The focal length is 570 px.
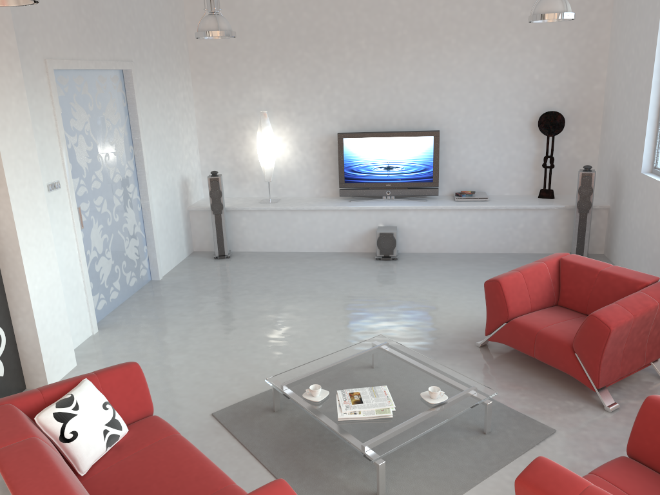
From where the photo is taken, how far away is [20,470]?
2503 mm

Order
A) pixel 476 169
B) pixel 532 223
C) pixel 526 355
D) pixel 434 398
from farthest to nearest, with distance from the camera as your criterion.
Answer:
pixel 476 169 → pixel 532 223 → pixel 526 355 → pixel 434 398

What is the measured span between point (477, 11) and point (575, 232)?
3.04 meters

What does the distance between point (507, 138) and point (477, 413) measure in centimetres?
466

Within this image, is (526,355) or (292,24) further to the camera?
(292,24)

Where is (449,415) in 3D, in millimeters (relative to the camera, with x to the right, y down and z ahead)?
(741, 1040, 3541)

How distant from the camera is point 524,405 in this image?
4.13 metres

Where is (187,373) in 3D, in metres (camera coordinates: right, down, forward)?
(-1.18, 1.05, 4.76)

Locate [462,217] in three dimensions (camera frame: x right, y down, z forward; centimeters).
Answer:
(172, -39, 744)

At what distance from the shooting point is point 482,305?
5.88m

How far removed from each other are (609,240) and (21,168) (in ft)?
21.2

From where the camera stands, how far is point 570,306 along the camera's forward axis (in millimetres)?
4813

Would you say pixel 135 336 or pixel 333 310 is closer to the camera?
pixel 135 336

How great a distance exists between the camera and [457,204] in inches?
292

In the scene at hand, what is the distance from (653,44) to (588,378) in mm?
3765

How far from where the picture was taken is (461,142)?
774 cm

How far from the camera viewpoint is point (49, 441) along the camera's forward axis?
292 cm

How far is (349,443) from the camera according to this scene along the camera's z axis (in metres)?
3.32

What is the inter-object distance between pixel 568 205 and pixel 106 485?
6177 millimetres

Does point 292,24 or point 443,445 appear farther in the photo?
point 292,24

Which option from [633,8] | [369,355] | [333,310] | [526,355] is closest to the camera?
[369,355]

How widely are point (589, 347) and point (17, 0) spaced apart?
400cm

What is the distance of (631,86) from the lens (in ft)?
21.0
